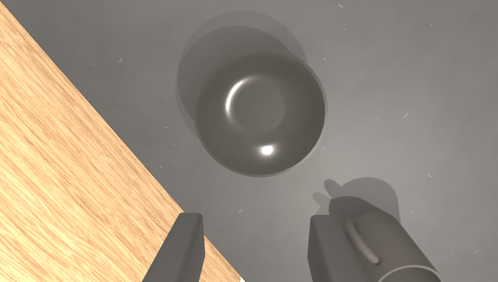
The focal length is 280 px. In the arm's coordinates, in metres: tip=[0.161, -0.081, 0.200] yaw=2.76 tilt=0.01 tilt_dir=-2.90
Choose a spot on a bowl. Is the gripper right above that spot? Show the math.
Bowl: at (261, 111)
Going straight down, the gripper lands at: (255, 101)
Gap right in the image ~ 0.006 m
Gap up in the image ~ -0.013 m
Image right, in the arm's axes = (cos(yaw), sin(yaw)) = (cos(2.76), sin(2.76)) = (-0.928, 0.372)
Image up, in the arm's axes = (-sin(yaw), cos(yaw)) = (-0.372, -0.928)
Move = gap right * image right + gap up * image up = 0.006 * (-0.928, 0.372) + (-0.013) * (-0.372, -0.928) = (-0.001, 0.014) m
Target = tip + move = (0.161, -0.081) + (-0.001, 0.014) = (0.160, -0.067) m
Length of the move = sqrt((-0.001)**2 + 0.014**2) = 0.014 m
Lined up (within 0.02 m)? 0.014 < 0.02, so yes
